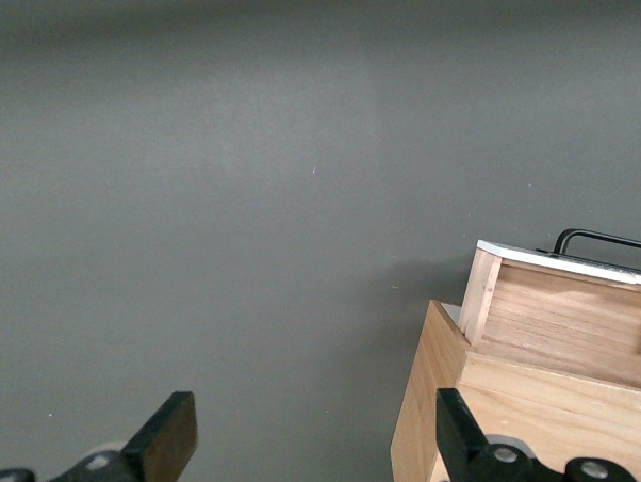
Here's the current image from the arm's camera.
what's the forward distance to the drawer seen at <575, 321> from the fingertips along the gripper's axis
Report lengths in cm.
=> approximately 31.5 centimetres
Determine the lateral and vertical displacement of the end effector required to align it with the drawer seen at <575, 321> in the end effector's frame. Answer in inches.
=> 11.1 inches right / 1.4 inches down
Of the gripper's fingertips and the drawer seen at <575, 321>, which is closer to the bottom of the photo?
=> the gripper's fingertips
